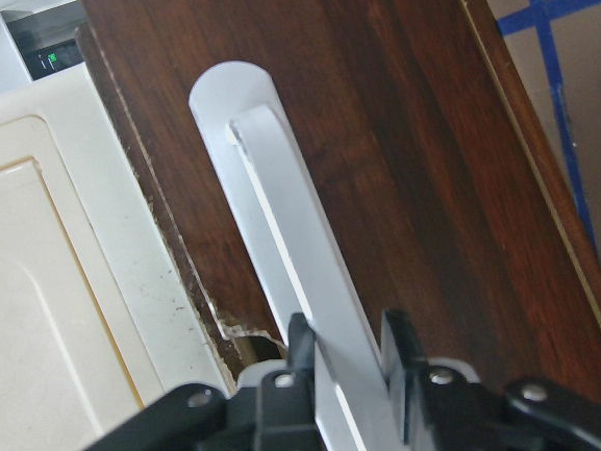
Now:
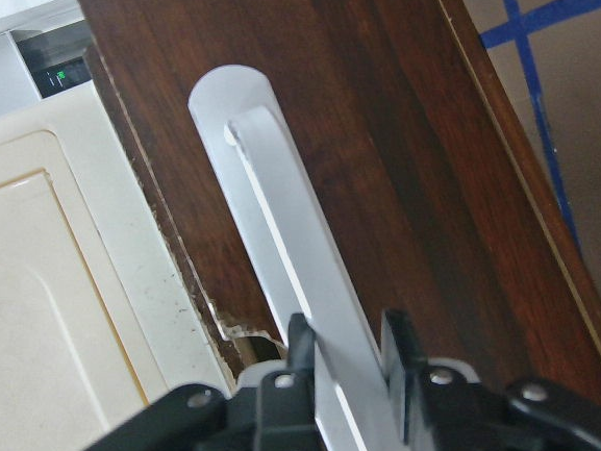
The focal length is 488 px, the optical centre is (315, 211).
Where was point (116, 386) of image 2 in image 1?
[109, 388]
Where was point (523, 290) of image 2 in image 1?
[536, 289]
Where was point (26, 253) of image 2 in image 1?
[13, 246]
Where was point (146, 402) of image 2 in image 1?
[141, 404]
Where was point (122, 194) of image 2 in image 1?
[116, 184]
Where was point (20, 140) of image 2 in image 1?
[6, 125]
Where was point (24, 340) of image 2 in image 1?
[11, 338]
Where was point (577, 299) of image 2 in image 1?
[591, 299]
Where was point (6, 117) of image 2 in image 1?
out of view
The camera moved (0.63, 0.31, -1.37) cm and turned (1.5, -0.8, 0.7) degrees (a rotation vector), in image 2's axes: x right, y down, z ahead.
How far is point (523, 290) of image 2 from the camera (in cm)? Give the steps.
Same point in image 1: (536, 289)
Lens distortion: small
Corrected for the turn = (536, 289) rotated by (-1.5, 0.8, -0.7) degrees = (546, 300)
Shift in x = 546 - 523 = 23 px
Pixels from centre = 546 - 315 = 231 px
Depth = (focal length × move right - pixels from centre × move ahead) / shift = (488 × 0.63 - 231 × (-1.37)) / 23 = (307.44 - (-316.47)) / 23 = 623.91 / 23 = 27.1 cm
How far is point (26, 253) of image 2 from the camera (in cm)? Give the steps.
Same point in image 1: (13, 246)
Lens distortion: small
Corrected for the turn = (13, 246) rotated by (-1.5, 0.8, -0.7) degrees = (22, 262)
Shift in y = 262 - 253 = 9 px, too small to triangulate
Depth ≈ 24.4 cm
